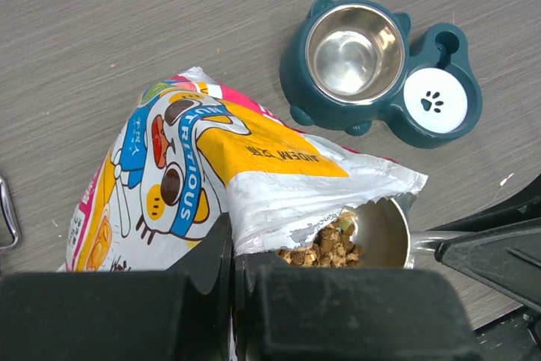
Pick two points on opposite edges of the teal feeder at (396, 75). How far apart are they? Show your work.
Physical span ≈ 26.0 cm
Edge pixels: (284, 52), (480, 92)
Span in pixels = √((480 − 284)² + (92 − 52)²) = 200 px
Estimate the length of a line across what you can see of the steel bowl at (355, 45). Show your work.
Physical span ≈ 11.9 cm
Edge pixels: (305, 53), (404, 53)
Span in pixels = 404 − 305 = 99 px
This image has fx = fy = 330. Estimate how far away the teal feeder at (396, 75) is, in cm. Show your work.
Distance from the camera = focal length × physical span / span in pixels = 330 × 26.0 / 200 = 42.9 cm
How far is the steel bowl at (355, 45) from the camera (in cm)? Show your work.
Distance from the camera = focal length × physical span / span in pixels = 330 × 11.9 / 99 = 39.7 cm
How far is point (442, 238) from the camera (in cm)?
19.6
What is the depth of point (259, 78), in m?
0.445
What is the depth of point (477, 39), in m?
0.467
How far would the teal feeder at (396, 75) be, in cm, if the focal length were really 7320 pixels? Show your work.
Distance from the camera = focal length × physical span / span in pixels = 7320 × 26.0 / 200 = 951.6 cm
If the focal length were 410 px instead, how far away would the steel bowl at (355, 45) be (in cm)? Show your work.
Distance from the camera = focal length × physical span / span in pixels = 410 × 11.9 / 99 = 49.3 cm
